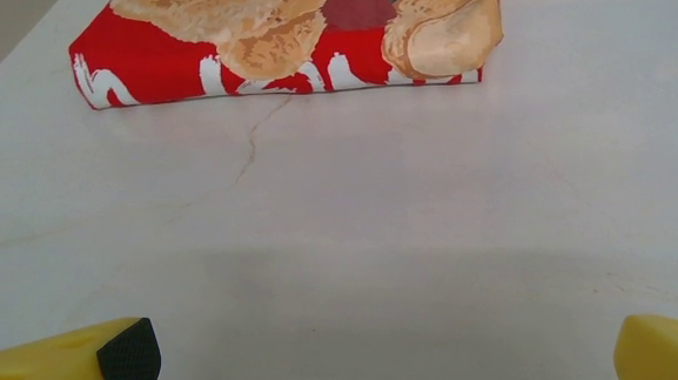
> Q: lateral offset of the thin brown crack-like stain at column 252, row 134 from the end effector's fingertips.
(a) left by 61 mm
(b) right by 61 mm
(a) left by 61 mm
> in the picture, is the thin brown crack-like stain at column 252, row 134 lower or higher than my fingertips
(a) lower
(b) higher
(b) higher
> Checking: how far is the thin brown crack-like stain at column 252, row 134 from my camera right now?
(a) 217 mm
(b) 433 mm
(a) 217 mm
